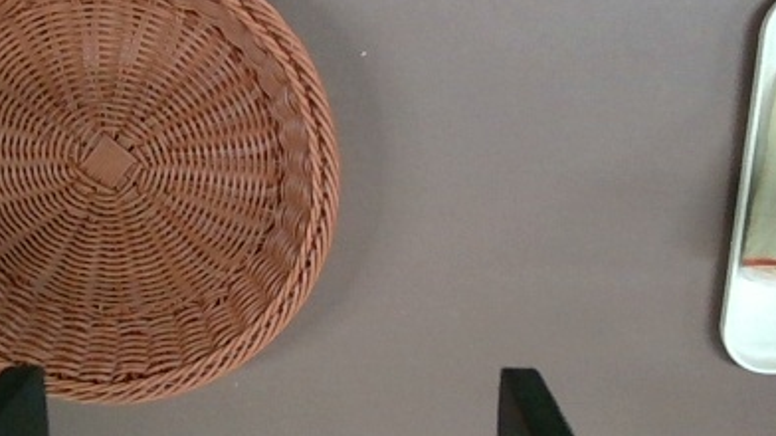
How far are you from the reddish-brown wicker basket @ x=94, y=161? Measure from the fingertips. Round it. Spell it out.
Thirty-six centimetres

